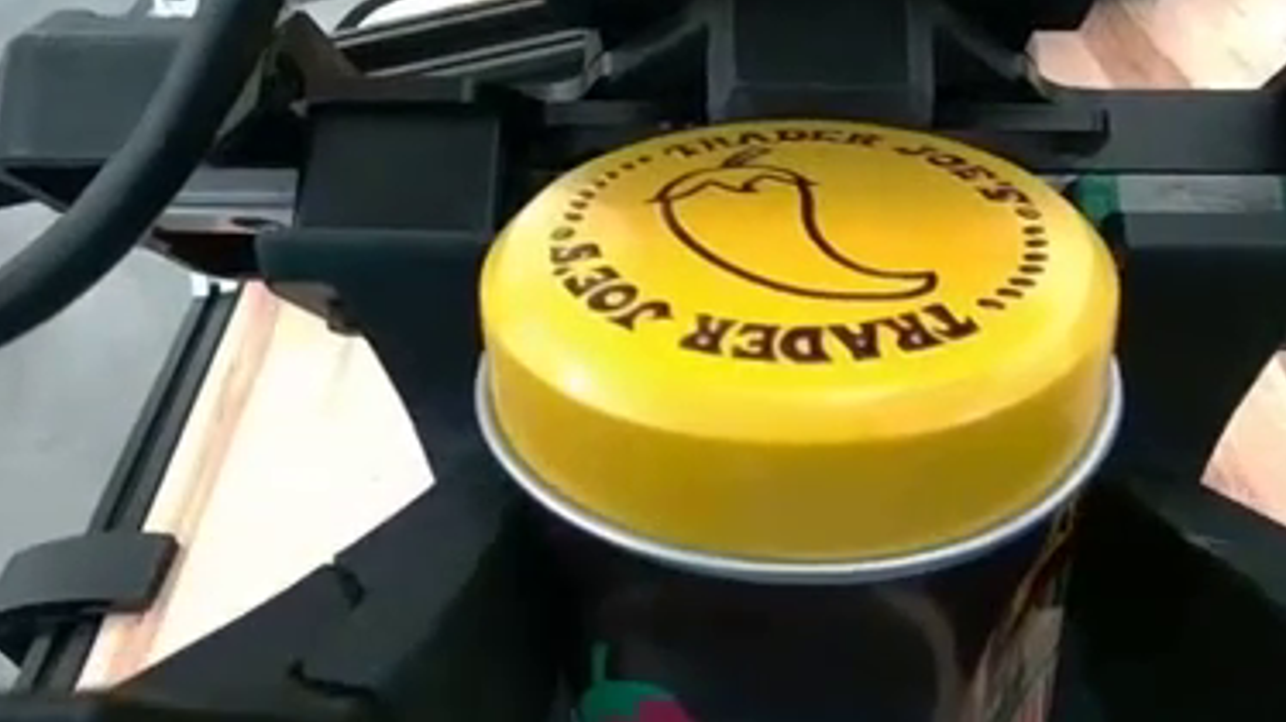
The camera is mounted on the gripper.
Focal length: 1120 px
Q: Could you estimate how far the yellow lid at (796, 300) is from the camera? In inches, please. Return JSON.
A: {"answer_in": 3.0}
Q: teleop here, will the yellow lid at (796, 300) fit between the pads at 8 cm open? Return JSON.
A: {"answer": true}
